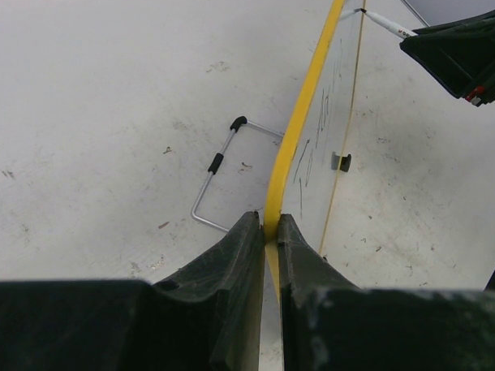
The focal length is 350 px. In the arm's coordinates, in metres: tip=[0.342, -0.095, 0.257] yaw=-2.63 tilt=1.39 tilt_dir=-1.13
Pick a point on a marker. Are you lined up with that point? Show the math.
Marker: pixel (401, 30)
Going straight down, the gripper lands at: (182, 305)
Offset right in the image ≈ 0.154 m
Offset up in the image ≈ 0.252 m
Image right, in the arm's axes = (cos(yaw), sin(yaw)) = (cos(-2.63), sin(-2.63)) = (-0.872, -0.490)
Image up, in the arm's axes = (-sin(yaw), cos(yaw)) = (0.490, -0.872)
Move = offset right * image right + offset up * image up = 0.154 * (-0.872, -0.490) + 0.252 * (0.490, -0.872) = (-0.011, -0.295) m
Target = tip + move = (0.342, -0.095) + (-0.011, -0.295) = (0.331, -0.390) m
Length of the move = sqrt((-0.011)^2 + (-0.295)^2) = 0.295 m
Lined up (within 0.02 m)? 0.295 >= 0.02, so no
